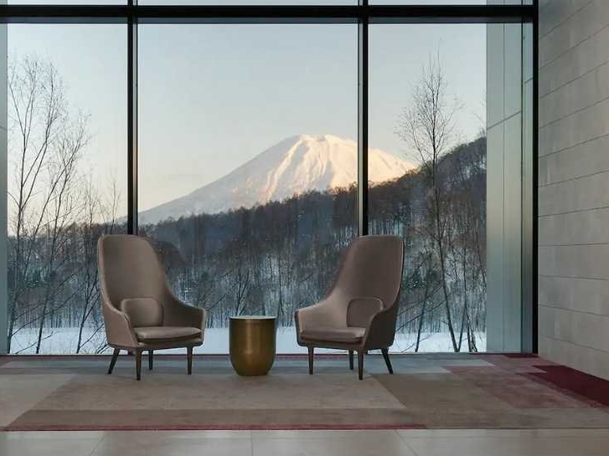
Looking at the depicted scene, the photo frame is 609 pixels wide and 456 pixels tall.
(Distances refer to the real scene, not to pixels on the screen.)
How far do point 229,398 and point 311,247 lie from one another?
2.34 m

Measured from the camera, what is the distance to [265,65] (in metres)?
7.13

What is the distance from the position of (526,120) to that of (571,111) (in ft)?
2.59

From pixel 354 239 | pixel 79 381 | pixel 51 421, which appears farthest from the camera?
pixel 354 239

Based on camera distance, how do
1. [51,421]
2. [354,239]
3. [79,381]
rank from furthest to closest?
[354,239]
[79,381]
[51,421]

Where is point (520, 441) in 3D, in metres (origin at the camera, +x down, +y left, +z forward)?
(0.95, -0.96, 3.94)

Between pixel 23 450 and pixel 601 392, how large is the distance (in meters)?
3.38

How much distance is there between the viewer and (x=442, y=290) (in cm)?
723

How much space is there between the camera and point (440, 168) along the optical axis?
284 inches

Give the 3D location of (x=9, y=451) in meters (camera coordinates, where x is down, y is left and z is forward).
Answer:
(0.95, 1.26, 3.65)

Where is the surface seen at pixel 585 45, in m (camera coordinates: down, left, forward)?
(-1.31, -2.01, 6.26)

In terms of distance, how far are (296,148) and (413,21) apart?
1.45m

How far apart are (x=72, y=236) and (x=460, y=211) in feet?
10.5

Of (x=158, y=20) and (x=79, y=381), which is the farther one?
(x=158, y=20)

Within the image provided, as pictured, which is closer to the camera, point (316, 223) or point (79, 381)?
point (79, 381)

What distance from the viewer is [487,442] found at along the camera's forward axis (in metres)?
3.92

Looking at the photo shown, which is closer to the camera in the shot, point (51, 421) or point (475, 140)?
point (51, 421)

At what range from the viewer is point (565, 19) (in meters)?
6.65

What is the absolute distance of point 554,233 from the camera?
6868mm

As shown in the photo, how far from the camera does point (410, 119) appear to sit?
7.18 meters

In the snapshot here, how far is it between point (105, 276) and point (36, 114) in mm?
1796

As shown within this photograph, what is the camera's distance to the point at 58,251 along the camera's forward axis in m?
6.96

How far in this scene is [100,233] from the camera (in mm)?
6993
